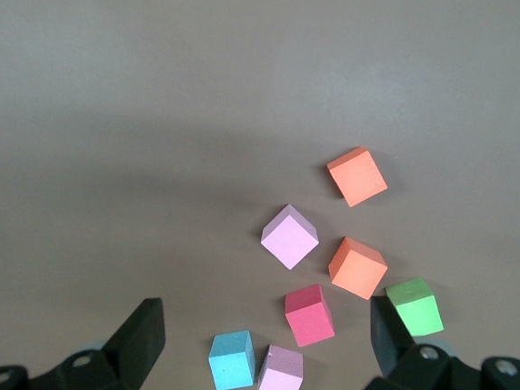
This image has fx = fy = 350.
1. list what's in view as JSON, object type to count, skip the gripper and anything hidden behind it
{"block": 7}
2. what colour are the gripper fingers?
The gripper fingers are black.
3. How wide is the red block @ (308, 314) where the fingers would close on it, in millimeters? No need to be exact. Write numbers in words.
Sixty-five millimetres.
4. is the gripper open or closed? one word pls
Open
